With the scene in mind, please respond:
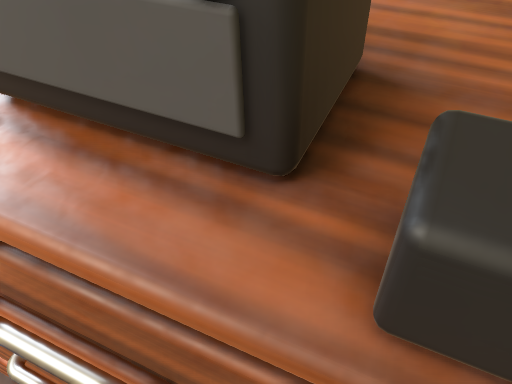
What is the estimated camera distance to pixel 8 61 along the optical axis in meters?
0.309

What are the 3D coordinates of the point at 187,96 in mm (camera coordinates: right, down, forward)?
(-41, -57, 254)

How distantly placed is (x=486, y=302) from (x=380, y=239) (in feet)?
0.304

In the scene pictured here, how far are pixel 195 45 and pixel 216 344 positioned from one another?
6.49 inches

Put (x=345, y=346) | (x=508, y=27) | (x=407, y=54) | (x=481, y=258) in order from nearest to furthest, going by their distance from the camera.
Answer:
(x=481, y=258), (x=345, y=346), (x=407, y=54), (x=508, y=27)

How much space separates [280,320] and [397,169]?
13.8 cm

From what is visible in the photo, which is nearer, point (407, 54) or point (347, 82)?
point (347, 82)

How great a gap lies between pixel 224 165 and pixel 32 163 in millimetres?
138

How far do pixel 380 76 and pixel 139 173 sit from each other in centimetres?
22.3

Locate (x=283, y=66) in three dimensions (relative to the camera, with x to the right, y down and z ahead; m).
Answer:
(0.014, -0.065, 0.219)

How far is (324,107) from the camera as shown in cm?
29.7

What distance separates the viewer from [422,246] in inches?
6.05

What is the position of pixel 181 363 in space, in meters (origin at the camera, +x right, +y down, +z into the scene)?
(-0.046, 0.107, 0.265)

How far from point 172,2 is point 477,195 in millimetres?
168

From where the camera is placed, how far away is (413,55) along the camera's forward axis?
1.302ft

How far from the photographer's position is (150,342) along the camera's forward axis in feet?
0.866

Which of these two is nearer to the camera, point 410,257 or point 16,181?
point 410,257

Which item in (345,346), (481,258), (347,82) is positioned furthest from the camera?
(347,82)

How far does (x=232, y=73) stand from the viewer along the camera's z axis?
0.747ft

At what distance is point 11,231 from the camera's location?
26.4 cm

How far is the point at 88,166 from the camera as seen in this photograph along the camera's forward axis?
0.300m

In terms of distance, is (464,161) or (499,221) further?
(464,161)

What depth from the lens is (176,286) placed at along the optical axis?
0.230 m
